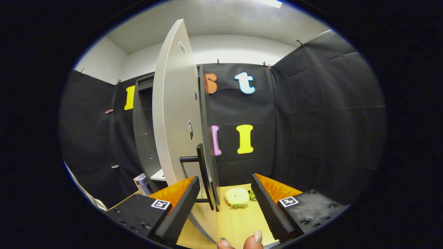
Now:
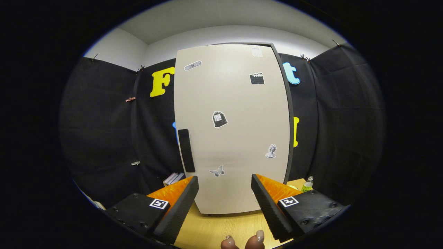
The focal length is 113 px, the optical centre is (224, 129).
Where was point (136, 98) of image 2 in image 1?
[114, 110]
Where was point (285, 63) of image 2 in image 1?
[241, 73]
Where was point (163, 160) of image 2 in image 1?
[136, 164]
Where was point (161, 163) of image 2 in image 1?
[135, 167]
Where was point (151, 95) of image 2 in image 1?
[125, 108]
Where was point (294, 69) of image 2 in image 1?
[250, 78]
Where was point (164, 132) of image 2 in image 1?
[134, 140]
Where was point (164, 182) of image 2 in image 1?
[135, 181]
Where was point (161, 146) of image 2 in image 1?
[133, 152]
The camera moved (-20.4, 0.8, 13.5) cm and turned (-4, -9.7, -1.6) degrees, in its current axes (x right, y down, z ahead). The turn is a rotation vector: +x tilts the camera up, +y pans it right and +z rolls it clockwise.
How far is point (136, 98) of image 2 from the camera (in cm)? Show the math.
In image 1: (114, 110)
Lens distortion: too large to triangulate
Estimated depth ≈ 77.8 cm
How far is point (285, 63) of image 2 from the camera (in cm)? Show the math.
In image 1: (241, 73)
Lens distortion: too large to triangulate
Estimated depth ≈ 76.2 cm
